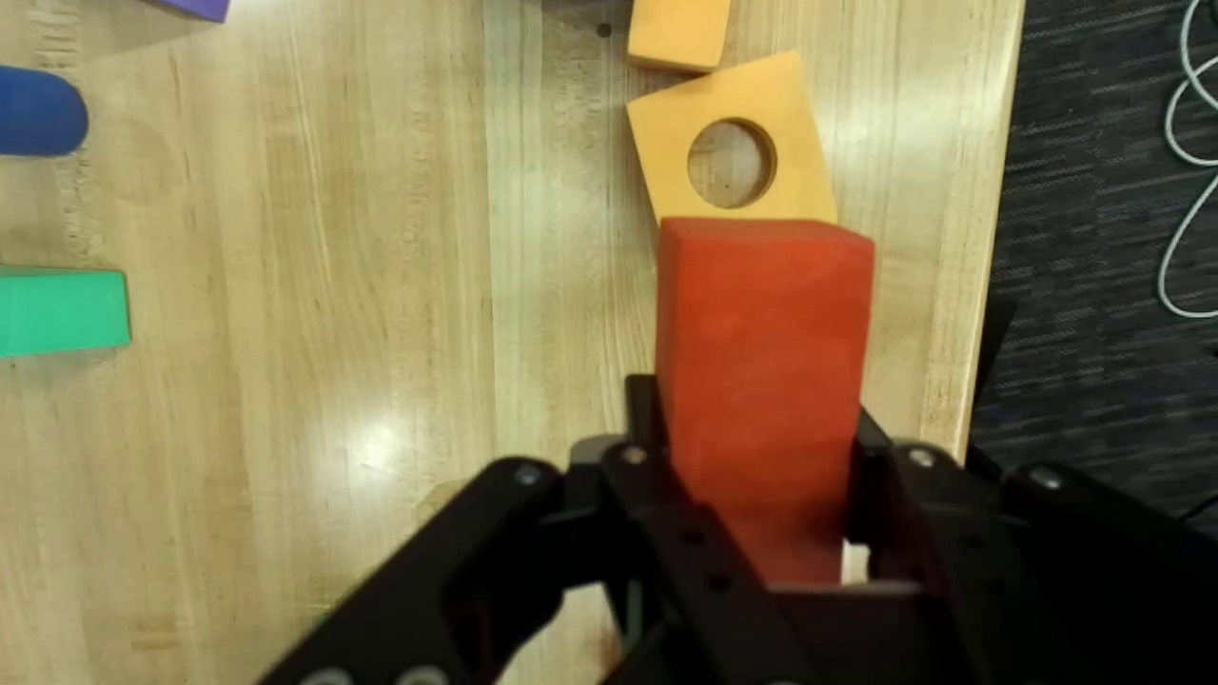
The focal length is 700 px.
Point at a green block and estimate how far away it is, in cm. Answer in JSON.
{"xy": [62, 311], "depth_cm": 33.0}
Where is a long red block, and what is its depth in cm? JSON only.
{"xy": [766, 314], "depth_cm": 13.1}
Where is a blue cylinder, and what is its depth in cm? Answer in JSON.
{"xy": [38, 110], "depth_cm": 30.2}
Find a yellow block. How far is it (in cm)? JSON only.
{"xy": [798, 157], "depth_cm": 29.6}
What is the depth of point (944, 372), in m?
0.340
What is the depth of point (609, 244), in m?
0.331
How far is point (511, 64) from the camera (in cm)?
31.3
